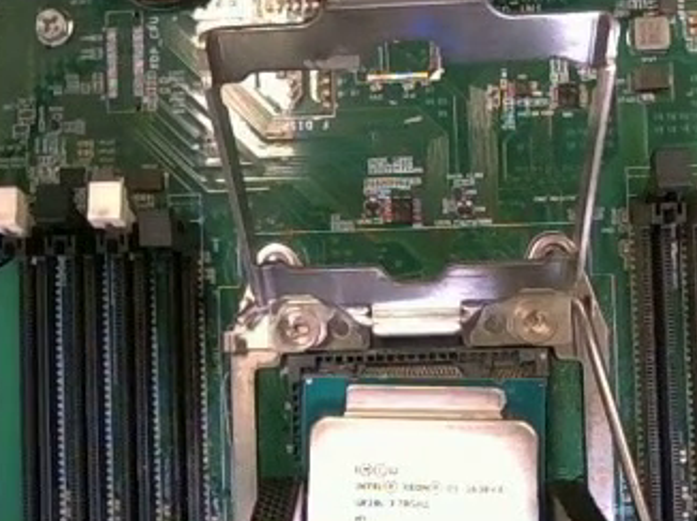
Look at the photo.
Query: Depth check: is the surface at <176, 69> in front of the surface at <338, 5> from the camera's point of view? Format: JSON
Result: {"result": false}
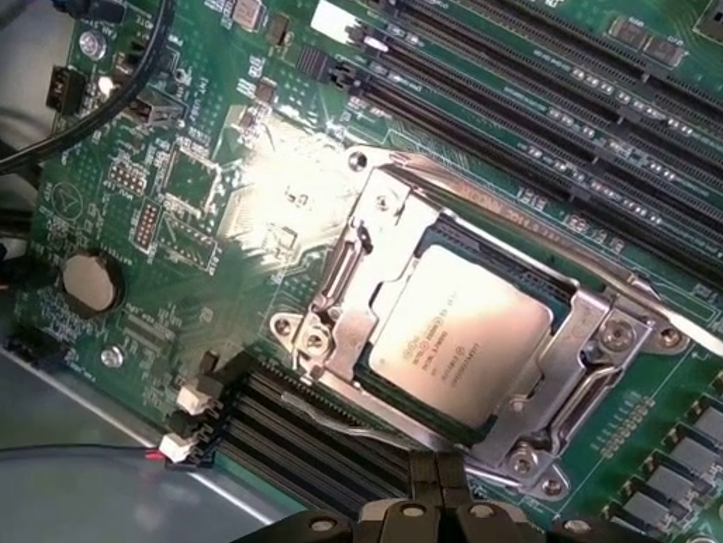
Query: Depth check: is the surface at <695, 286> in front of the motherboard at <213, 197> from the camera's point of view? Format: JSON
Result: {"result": true}
